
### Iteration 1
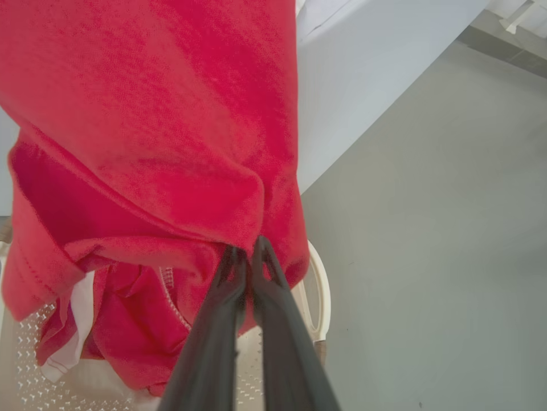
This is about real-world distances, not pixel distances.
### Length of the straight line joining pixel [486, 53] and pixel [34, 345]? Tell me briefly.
Roughly 1814 millimetres in a straight line.

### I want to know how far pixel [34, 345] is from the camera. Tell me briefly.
Approximately 234 millimetres.

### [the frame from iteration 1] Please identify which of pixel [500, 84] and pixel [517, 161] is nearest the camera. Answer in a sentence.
It's pixel [517, 161].


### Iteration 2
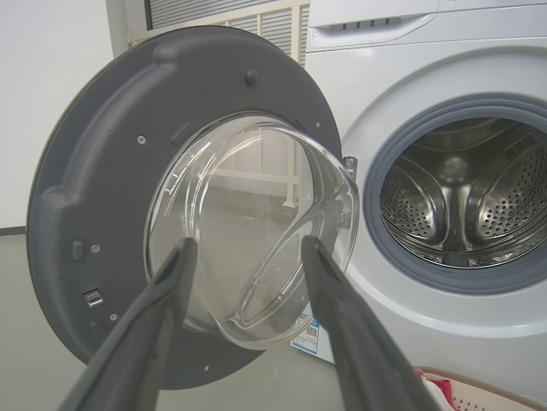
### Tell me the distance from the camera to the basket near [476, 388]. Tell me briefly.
Roughly 529 millimetres from the viewpoint.

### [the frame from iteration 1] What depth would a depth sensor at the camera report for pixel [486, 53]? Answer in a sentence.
It's about 1313 millimetres away.

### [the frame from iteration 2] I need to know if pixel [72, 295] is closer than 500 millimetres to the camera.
Yep.

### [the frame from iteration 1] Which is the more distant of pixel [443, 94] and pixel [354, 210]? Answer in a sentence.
Pixel [443, 94] is the farther one.

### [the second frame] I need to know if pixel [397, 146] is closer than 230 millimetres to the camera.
Nope.

